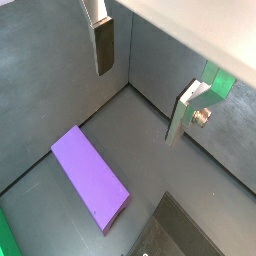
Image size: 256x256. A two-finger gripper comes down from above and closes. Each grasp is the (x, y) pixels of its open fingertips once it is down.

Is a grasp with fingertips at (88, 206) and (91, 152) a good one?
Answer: No

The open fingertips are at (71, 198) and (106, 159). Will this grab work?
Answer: Yes

